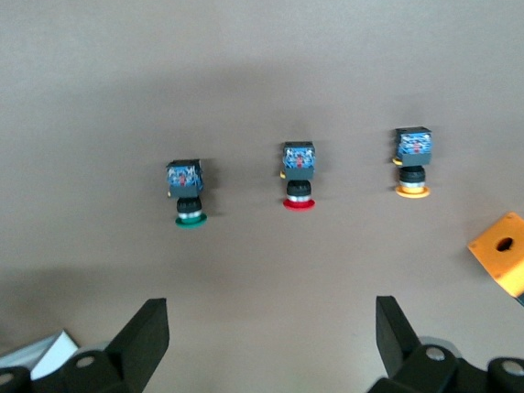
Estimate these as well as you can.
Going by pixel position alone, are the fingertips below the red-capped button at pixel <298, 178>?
Yes

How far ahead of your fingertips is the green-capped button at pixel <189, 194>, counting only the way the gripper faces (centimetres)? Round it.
25

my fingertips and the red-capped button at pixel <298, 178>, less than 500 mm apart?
Yes

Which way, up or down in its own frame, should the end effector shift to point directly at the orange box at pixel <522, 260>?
down

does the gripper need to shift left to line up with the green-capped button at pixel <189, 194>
Yes

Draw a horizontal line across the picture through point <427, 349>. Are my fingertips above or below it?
Above

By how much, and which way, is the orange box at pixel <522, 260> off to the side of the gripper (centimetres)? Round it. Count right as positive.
26

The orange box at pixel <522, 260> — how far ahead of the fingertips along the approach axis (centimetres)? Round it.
22

